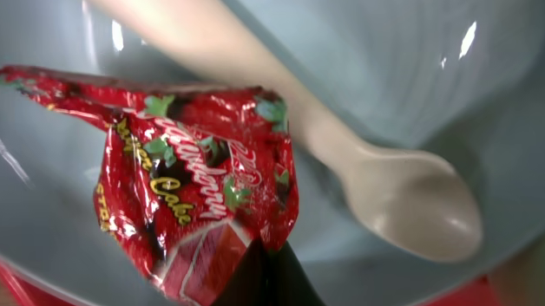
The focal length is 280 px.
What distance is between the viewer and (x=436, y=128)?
9.0 centimetres

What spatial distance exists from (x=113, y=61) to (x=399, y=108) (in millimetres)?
82

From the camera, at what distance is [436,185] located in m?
0.09

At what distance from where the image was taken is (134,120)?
6.9 cm

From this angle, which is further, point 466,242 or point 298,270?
point 466,242

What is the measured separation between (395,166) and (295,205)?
3.5 cm

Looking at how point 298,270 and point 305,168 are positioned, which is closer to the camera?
point 298,270

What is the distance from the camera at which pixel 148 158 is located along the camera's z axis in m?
0.07

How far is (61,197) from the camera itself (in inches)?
3.55

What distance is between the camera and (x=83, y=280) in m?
0.09

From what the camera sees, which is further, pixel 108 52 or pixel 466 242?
pixel 466 242

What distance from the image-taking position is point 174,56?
2.77 inches

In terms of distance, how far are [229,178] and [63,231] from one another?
6.4 centimetres

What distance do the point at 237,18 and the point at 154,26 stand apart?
2.0 cm

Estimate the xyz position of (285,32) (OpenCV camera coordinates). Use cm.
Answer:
(0.3, -3.1, 7.3)

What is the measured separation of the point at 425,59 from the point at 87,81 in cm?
8.8

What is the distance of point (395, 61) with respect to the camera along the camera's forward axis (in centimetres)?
8.0

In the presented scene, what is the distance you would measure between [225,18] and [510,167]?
101mm

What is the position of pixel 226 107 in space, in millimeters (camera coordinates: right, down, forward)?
(-11, -11, 67)

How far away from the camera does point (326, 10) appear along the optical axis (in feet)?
0.24

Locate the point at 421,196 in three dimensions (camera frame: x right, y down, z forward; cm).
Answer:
(4.9, 1.4, 9.2)
